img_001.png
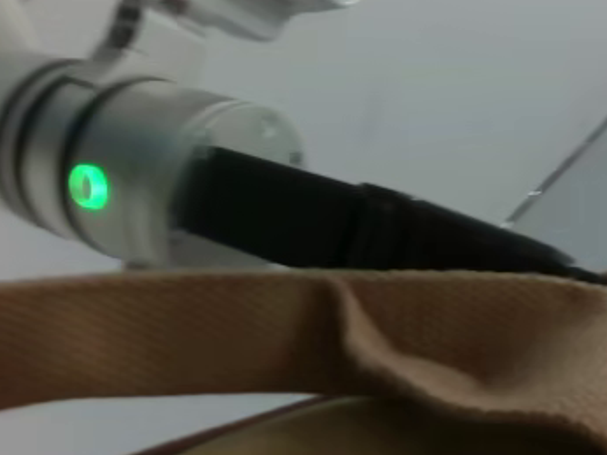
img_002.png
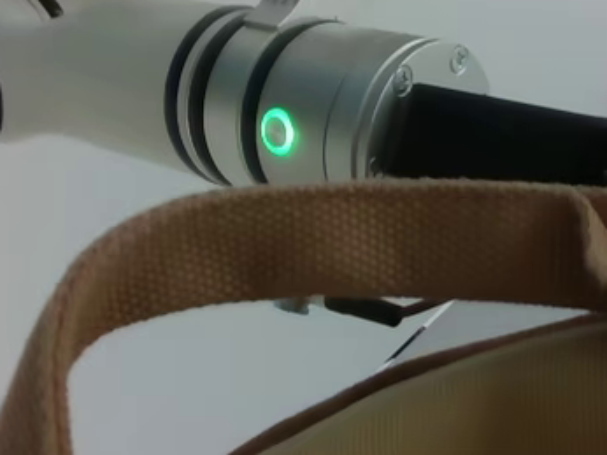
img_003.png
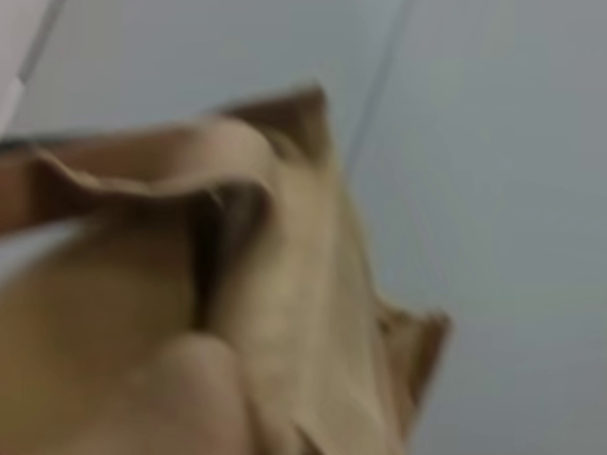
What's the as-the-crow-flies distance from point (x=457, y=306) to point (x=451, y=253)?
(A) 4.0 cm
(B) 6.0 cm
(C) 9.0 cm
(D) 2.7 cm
(A)
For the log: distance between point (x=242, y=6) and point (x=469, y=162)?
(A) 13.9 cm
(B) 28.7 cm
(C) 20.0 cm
(B)
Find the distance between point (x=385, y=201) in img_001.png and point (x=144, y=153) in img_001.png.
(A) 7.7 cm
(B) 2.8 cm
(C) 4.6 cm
(A)
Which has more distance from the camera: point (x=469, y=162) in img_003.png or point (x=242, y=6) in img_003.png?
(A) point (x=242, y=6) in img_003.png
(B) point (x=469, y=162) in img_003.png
(A)
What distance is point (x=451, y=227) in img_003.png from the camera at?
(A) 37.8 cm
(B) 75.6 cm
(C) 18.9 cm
(B)
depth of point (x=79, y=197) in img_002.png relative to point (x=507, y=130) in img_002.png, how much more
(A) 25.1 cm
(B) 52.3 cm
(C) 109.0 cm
(B)
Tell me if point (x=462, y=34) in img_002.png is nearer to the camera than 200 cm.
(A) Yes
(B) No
(A)
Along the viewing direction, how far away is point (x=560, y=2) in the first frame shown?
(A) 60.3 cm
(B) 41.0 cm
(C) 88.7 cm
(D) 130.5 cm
(C)
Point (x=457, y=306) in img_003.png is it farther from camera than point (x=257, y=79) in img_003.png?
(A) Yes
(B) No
(B)
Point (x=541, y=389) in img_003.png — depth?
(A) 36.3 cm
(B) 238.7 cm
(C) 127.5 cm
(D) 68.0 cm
(D)
